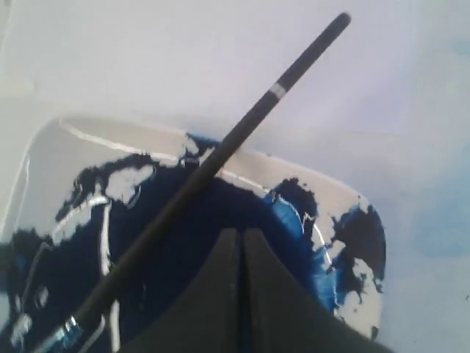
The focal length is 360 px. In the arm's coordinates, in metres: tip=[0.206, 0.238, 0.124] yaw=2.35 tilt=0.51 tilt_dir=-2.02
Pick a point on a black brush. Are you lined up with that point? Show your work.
Black brush: at (214, 157)
Where the gripper would land: (266, 233)
Gap right in the image ≈ -0.031 m
Gap up in the image ≈ 0.048 m
Image right, in the arm's axes = (cos(yaw), sin(yaw)) = (cos(2.35), sin(2.35)) = (-0.703, 0.711)
Image up, in the arm's axes = (-sin(yaw), cos(yaw)) = (-0.711, -0.703)
Move = gap right · image right + gap up · image up = -0.031 · (-0.703, 0.711) + 0.048 · (-0.711, -0.703) = (-0.012, -0.056) m
Goal = tip + move = (0.206, 0.238) + (-0.012, -0.056) = (0.194, 0.182) m
Distance to move = √((-0.012)² + (-0.056)²) = 0.057 m
Lined up (within 0.02 m)? 0.057 ≥ 0.02, so no
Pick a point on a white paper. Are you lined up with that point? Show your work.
White paper: at (184, 59)
Where the gripper would land: (266, 233)
Gap right in the image ≈ -0.059 m
Gap up in the image ≈ 0.122 m
Image right, in the arm's axes = (cos(yaw), sin(yaw)) = (cos(2.35), sin(2.35)) = (-0.703, 0.711)
Image up, in the arm's axes = (-sin(yaw), cos(yaw)) = (-0.711, -0.703)
Move = gap right · image right + gap up · image up = -0.059 · (-0.703, 0.711) + 0.122 · (-0.711, -0.703) = (-0.045, -0.128) m
Goal = tip + move = (0.206, 0.238) + (-0.045, -0.128) = (0.161, 0.110) m
Distance to move = √((-0.045)² + (-0.128)²) = 0.136 m
Lined up (within 0.02 m)? 0.136 ≥ 0.02, so no
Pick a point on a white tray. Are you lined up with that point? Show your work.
White tray: at (44, 147)
Where the gripper would land: (266, 233)
Gap right in the image ≈ -0.157 m
Gap up in the image ≈ 0.057 m
Image right, in the arm's axes = (cos(yaw), sin(yaw)) = (cos(2.35), sin(2.35)) = (-0.703, 0.711)
Image up, in the arm's axes = (-sin(yaw), cos(yaw)) = (-0.711, -0.703)
Move = gap right · image right + gap up · image up = -0.157 · (-0.703, 0.711) + 0.057 · (-0.711, -0.703) = (0.070, -0.152) m
Goal = tip + move = (0.206, 0.238) + (0.070, -0.152) = (0.276, 0.086) m
Distance to move = √(0.070² + (-0.152)²) = 0.167 m
Lined up (within 0.02 m)? 0.167 ≥ 0.02, so no
